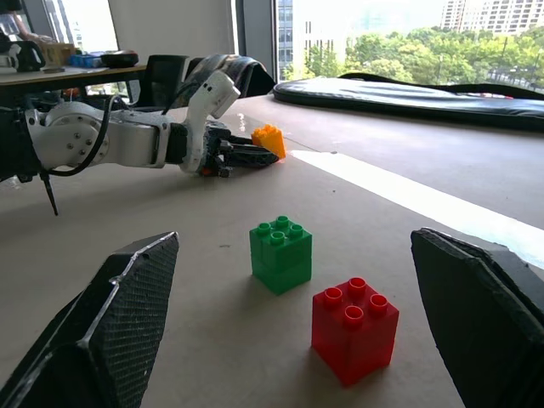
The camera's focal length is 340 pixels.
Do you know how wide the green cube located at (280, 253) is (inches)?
1.7

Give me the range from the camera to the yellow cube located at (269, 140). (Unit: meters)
0.430

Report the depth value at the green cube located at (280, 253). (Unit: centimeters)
22.0

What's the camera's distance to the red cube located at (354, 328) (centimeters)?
15.8

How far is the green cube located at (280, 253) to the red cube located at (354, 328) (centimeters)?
7.4

